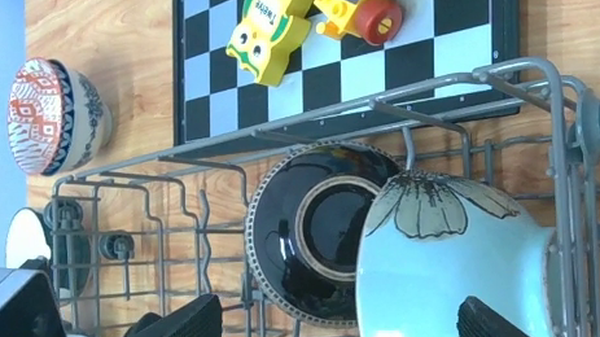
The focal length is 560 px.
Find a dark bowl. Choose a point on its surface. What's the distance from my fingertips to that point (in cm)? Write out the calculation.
Where the fingertips would meet: at (338, 307), depth ~ 14.9 cm
Dark bowl: at (318, 191), depth ~ 28.1 cm
Ahead = object depth - fingertip depth = 28.1 - 14.9 = 13.2 cm
Right of the fingertips ~ -1.5 cm
Down from the fingertips ~ -4.1 cm
Distance = sqrt(ahead**2 + right**2 + down**2) = sqrt(13.2**2 + (-1.5)**2 + (-4.1)**2) = 13.9 cm
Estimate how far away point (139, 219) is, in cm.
56.4
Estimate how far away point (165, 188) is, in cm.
53.4
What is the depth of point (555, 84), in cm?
20.6
